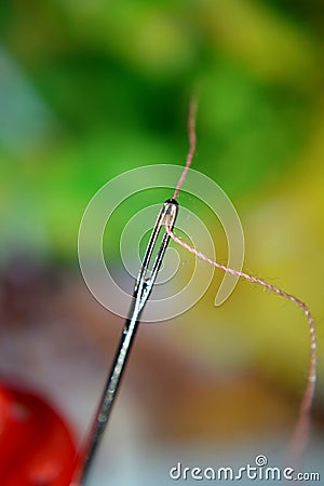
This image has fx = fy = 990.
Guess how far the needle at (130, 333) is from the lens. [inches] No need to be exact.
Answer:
2 in
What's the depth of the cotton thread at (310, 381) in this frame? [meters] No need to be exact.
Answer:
0.06 m
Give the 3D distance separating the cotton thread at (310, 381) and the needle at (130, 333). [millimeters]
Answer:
14 mm
